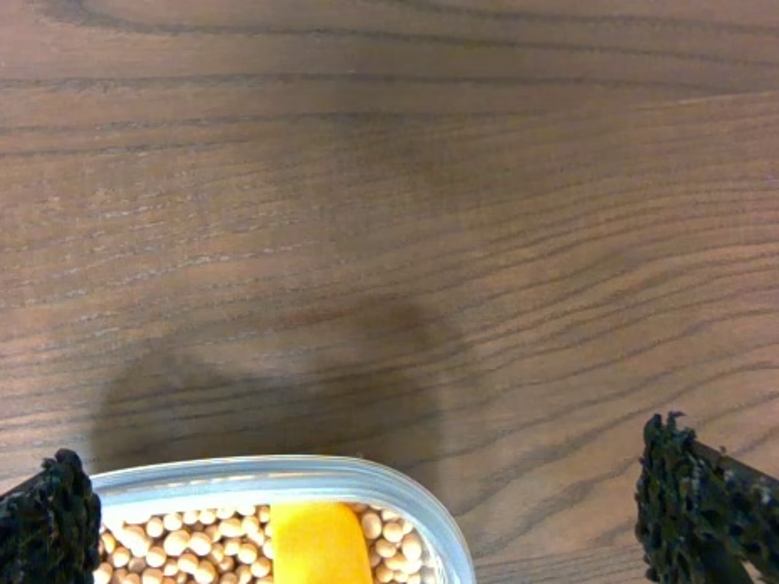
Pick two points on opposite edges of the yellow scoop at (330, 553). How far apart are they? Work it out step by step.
Real size ≈ 2.9 cm
Edge pixels: (274, 553), (366, 553)
Size in the image = 366 − 274 = 92 px
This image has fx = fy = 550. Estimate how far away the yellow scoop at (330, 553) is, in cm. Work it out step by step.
Distance = focal length × real size / size in the image = 550 × 2.9 / 92 = 17.3 cm
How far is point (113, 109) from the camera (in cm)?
22.5
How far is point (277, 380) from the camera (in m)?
0.228
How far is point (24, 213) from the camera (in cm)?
22.3
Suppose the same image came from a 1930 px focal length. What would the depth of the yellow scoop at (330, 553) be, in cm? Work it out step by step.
Distance = focal length × real size / size in the image = 1930 × 2.9 / 92 = 60.8 cm
